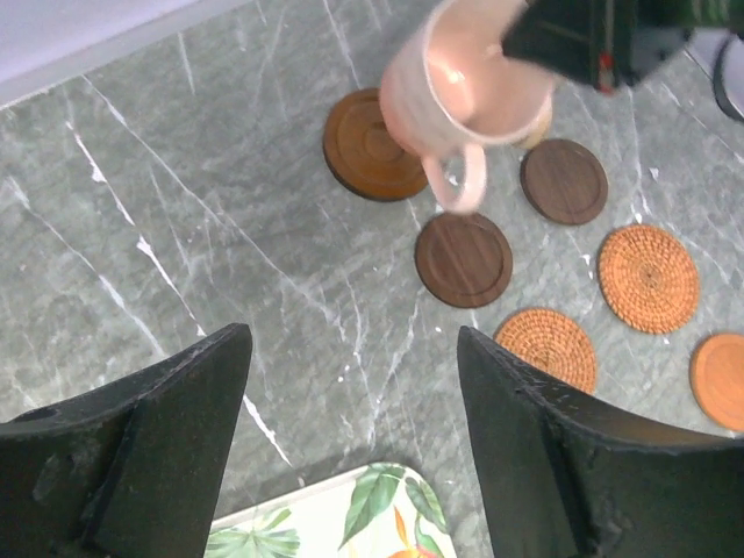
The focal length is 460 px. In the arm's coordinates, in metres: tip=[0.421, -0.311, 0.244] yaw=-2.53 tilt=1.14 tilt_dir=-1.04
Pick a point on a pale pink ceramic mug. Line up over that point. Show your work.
Pale pink ceramic mug: pixel (453, 98)
Spot straight below the gripper: (326, 378)
Error right in the picture ≈ 0.080 m
Error up in the picture ≈ 0.200 m
Picture right, in the arm's axes = (cos(yaw), sin(yaw)) = (cos(-2.53), sin(-2.53)) = (-0.819, -0.574)
Picture up, in the arm's axes = (-sin(yaw), cos(yaw)) = (0.574, -0.819)
Move = error right × picture right + error up × picture up = 0.080 × (-0.819, -0.574) + 0.200 × (0.574, -0.819) = (0.049, -0.210) m
Goal = tip + move = (0.421, -0.311) + (0.049, -0.210) = (0.470, -0.521) m
Distance to move = √(0.049² + (-0.210)²) = 0.216 m
Lined up to begin with (within 0.02 m)? 0.216 ≥ 0.02, so no
